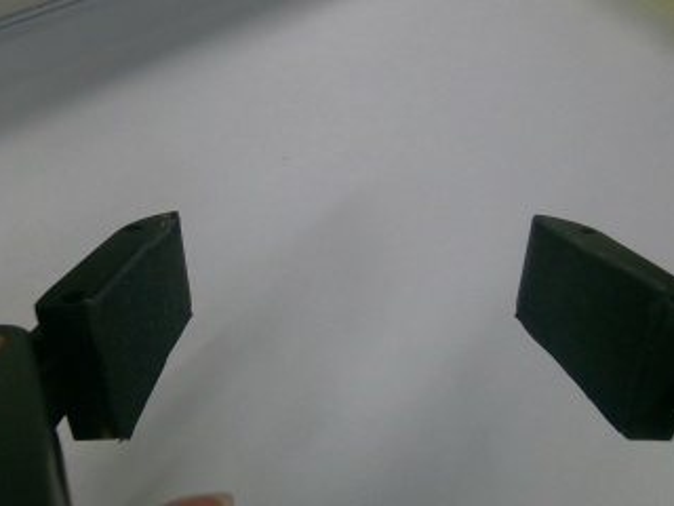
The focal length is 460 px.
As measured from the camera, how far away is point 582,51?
0.26 metres

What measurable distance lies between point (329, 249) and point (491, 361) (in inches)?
2.77

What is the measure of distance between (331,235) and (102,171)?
83mm

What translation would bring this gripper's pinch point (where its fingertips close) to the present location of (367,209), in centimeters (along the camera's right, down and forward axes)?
(1.0, -1.2, 7.0)

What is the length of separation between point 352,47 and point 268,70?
4.5 centimetres

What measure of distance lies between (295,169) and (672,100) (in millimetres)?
228

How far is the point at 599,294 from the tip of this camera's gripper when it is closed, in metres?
0.05

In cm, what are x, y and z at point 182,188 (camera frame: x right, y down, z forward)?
(-5.5, -2.3, 16.1)

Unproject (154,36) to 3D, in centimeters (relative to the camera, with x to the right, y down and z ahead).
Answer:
(-7.5, -8.9, 18.5)

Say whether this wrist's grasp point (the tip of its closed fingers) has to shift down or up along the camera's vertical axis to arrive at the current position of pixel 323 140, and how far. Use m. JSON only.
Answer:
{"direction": "up", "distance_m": 0.041}

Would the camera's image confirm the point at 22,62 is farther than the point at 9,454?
Yes

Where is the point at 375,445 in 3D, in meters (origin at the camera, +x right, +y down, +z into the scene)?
(0.012, 0.060, 0.142)

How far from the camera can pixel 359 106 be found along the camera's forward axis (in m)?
0.20

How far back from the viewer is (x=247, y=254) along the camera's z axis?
15.7cm

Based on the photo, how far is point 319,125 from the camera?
0.19 m

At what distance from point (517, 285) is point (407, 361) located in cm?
5.8

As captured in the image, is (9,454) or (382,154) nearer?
(9,454)

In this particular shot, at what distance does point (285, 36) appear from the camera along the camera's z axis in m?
0.20

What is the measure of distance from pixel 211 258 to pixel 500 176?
0.13 metres

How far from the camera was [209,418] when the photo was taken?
5.22 inches

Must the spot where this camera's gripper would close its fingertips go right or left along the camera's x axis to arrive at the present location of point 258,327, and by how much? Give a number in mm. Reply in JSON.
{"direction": "left", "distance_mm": 27}

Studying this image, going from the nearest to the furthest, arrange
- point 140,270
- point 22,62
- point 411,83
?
1. point 140,270
2. point 22,62
3. point 411,83

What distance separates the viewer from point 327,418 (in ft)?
0.46

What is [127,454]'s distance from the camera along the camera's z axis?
0.405 feet

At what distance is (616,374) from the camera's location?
8.1 cm

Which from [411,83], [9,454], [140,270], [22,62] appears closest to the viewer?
[9,454]

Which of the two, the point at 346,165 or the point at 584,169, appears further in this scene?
the point at 584,169
